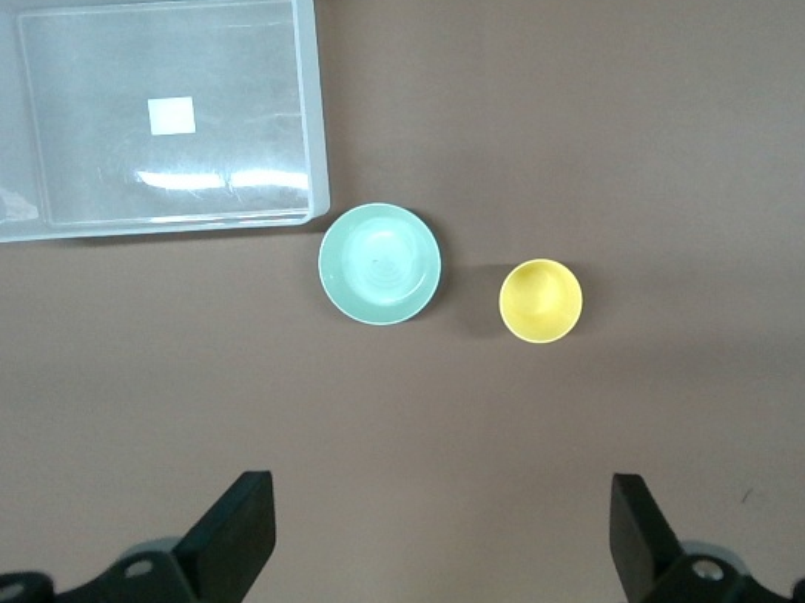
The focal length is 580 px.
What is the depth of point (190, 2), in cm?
56.8
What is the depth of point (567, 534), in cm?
63.8
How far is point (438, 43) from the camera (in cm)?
57.6
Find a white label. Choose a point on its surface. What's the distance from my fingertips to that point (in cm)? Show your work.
Where the fingertips would meet: pixel (442, 508), depth ≈ 16.4 cm
White label: pixel (172, 114), depth ≈ 58.3 cm
Forward = object depth − fingertip depth = 58.3 − 16.4 = 41.9 cm
Right of the fingertips ≈ -30.3 cm
Down from the fingertips ≈ -24.4 cm
Distance = √(forward² + right² + down²) = √(41.9² + (-30.3)² + (-24.4)²) = 57.2 cm
